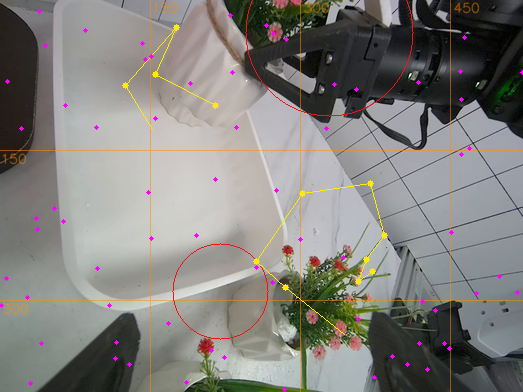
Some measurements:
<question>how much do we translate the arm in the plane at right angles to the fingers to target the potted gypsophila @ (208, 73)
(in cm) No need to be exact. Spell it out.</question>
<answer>Three centimetres left; seven centimetres up.</answer>
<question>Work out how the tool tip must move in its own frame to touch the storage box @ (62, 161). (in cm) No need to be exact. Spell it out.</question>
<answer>Sixteen centimetres left; one centimetre up; thirteen centimetres forward.</answer>
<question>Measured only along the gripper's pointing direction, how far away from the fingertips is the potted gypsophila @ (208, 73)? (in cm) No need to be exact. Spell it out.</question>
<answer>Sixteen centimetres.</answer>
